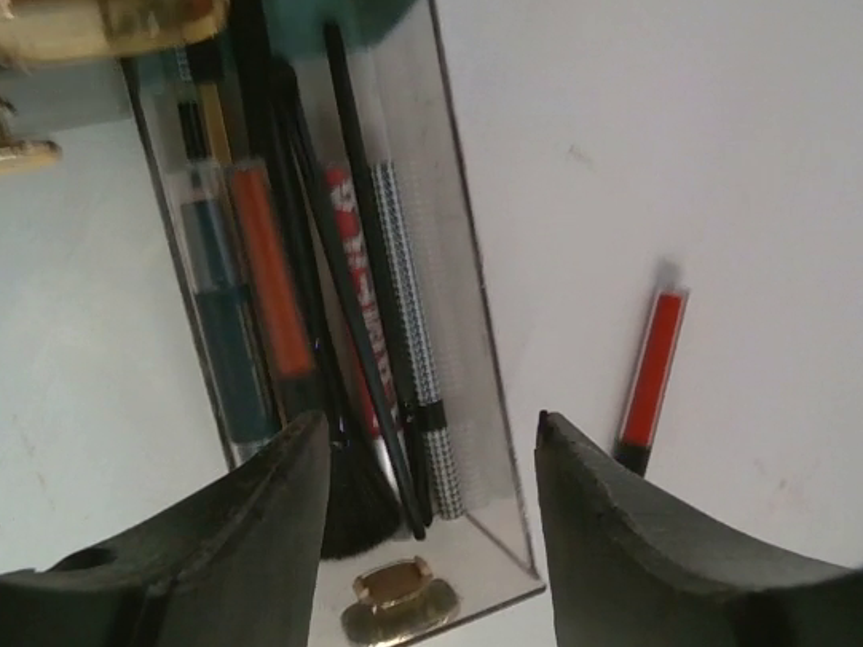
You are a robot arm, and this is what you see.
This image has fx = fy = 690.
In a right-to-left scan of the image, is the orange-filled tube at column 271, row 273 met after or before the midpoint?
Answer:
after
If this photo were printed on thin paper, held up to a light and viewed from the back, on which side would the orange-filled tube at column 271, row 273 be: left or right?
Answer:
right
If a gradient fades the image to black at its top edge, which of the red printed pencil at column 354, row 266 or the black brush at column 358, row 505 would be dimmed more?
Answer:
the red printed pencil
